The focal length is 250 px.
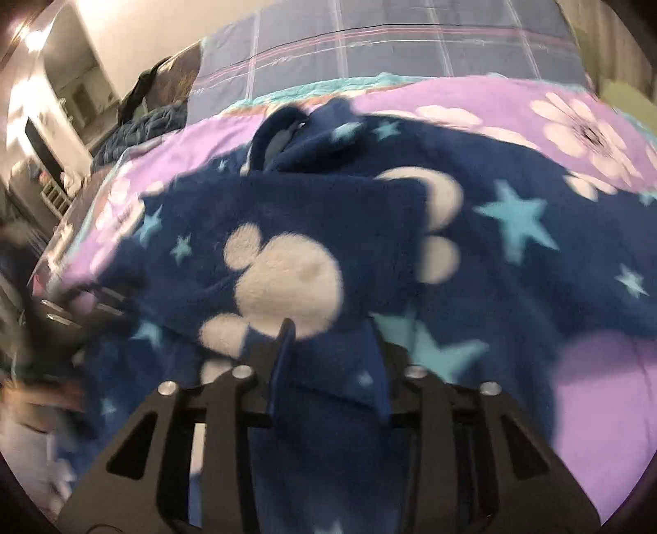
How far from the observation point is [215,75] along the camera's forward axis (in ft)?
2.207

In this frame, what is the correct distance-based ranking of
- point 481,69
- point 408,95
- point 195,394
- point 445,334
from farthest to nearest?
point 481,69 > point 408,95 > point 445,334 > point 195,394

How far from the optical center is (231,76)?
0.659 m

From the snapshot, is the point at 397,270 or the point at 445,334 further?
the point at 397,270

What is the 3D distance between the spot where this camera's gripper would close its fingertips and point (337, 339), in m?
0.014

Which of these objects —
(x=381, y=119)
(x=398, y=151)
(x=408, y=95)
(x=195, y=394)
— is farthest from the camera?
(x=408, y=95)

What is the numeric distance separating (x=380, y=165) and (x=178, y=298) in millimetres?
175

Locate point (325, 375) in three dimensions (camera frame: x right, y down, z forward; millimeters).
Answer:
(-2, 52, 106)

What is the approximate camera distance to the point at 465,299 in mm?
102

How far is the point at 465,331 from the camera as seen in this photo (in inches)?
3.71

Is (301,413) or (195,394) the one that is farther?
(301,413)

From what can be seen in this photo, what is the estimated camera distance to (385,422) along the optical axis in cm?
6.3

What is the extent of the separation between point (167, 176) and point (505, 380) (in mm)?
657

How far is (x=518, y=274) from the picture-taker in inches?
3.62

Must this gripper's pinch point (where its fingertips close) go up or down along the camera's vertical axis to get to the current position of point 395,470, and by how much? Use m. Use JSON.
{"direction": "down", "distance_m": 0.047}

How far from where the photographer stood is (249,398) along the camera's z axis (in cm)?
6.8

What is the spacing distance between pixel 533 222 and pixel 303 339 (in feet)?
0.458

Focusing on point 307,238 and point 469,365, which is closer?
point 469,365

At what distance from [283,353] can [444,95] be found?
43.6 centimetres

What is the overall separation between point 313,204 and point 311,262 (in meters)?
0.036

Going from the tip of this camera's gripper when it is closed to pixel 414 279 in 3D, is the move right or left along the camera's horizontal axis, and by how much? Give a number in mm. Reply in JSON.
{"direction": "right", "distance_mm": 41}

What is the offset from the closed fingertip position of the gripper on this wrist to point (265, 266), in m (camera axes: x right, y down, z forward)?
(-0.037, -0.033, 0.010)

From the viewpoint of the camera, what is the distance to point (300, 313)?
12.6 centimetres

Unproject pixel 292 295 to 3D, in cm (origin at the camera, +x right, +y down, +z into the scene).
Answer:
(-1.9, 1.8, 12.8)

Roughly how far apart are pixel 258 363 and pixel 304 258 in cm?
6.4

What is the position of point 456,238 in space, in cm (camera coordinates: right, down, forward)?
(6.6, -1.2, 11.9)

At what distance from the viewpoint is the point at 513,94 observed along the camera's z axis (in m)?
0.280
